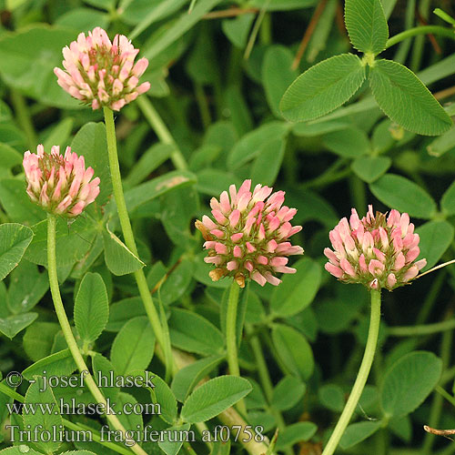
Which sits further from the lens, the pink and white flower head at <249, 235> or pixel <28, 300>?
pixel <28, 300>

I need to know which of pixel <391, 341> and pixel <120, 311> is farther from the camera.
pixel <391, 341>

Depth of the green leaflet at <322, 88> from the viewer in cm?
about 15.8 centimetres

